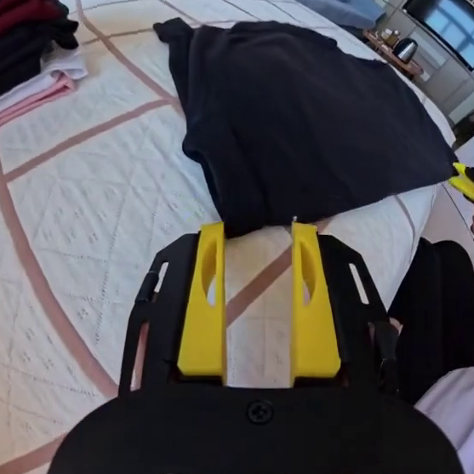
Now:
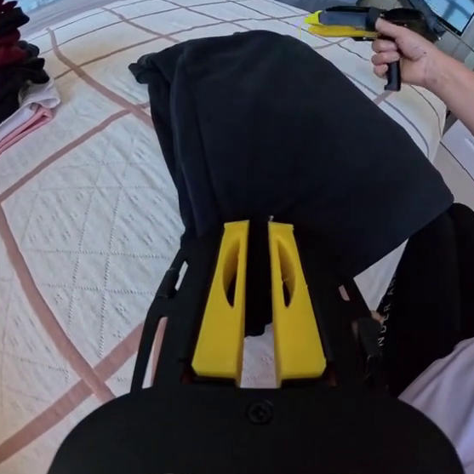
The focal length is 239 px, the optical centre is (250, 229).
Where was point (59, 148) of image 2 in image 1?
[83, 129]
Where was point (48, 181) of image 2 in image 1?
[69, 167]
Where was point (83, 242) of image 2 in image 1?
[115, 249]
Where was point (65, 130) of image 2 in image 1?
[91, 109]
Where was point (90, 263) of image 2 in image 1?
[123, 275]
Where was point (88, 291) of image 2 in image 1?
[120, 309]
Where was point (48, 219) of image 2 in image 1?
[69, 215]
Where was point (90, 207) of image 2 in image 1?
[123, 208]
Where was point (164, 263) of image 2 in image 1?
hidden
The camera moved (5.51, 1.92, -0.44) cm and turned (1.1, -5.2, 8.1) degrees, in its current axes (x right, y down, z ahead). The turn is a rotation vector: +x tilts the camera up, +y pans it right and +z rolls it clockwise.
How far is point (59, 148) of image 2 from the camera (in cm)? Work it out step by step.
Match in image 1: (83, 129)
Lens distortion: too large to triangulate
Depth by eye ≈ 20.1 cm
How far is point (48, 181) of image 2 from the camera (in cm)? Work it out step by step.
Match in image 1: (69, 167)
Lens distortion: too large to triangulate
Depth by eye ≈ 18.0 cm
